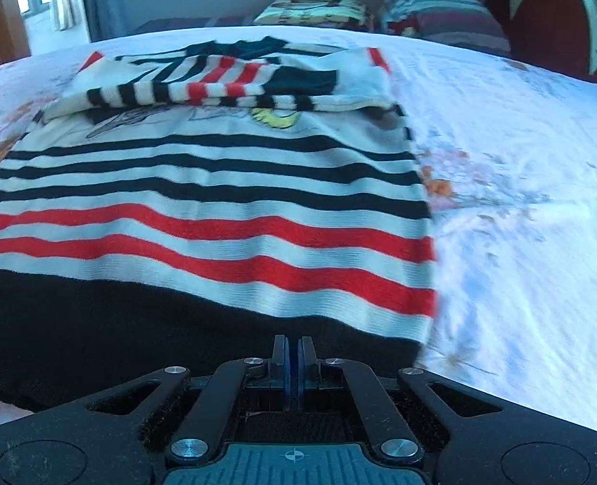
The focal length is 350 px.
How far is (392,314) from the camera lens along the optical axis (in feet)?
0.640

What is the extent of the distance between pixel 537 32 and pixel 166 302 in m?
1.777

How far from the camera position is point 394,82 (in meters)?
0.433

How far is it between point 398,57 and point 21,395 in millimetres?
622

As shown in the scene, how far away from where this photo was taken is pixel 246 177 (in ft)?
0.902

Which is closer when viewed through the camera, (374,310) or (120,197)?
(374,310)

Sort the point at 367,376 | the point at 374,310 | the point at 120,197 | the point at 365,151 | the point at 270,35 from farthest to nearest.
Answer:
the point at 270,35 → the point at 365,151 → the point at 120,197 → the point at 374,310 → the point at 367,376

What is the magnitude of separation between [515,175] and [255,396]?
33.2cm

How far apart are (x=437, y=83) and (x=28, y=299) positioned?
0.529 m

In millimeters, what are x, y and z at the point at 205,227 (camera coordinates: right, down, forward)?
(-63, -10, 236)

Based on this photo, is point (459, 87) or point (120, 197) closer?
point (120, 197)

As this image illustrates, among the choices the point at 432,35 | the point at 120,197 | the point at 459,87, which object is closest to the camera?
the point at 120,197

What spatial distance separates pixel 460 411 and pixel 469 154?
0.311 metres

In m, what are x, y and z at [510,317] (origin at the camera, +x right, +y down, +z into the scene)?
(0.136, 0.047, 0.197)

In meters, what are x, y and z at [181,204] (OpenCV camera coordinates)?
(-0.086, -0.028, 0.254)

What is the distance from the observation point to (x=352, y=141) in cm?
31.3

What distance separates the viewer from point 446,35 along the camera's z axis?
1183mm

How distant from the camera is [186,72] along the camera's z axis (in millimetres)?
392

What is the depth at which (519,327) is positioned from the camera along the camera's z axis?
0.192 meters

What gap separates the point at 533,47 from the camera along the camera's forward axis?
3.848 ft

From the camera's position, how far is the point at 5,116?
396mm

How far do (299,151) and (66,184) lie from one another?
0.693ft

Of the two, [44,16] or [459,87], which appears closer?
[459,87]
